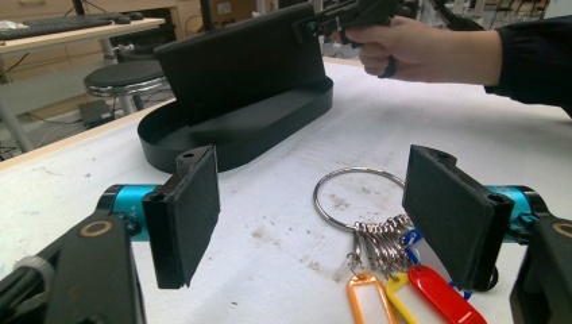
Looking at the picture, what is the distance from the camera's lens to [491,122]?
0.374 m

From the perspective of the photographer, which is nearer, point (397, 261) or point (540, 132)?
point (397, 261)

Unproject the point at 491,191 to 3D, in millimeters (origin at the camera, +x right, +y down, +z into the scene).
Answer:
(55, 8, 78)

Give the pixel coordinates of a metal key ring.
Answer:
(358,203)

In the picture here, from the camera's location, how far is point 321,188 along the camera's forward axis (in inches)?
10.72

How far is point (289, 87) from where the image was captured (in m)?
0.384

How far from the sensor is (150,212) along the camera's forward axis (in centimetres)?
7.1

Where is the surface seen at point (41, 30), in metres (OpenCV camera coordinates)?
(-1.025, -0.551, 1.216)

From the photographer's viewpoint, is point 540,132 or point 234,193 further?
point 540,132

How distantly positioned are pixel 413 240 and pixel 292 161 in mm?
154

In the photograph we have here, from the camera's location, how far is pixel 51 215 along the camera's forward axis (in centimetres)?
25.6

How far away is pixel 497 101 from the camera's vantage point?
0.429 metres

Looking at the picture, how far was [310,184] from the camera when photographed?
27.8cm

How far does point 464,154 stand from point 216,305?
0.937 feet

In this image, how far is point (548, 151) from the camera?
0.310 metres

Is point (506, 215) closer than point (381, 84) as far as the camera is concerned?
Yes

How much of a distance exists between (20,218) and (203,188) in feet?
0.882

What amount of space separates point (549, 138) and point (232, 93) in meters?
0.375
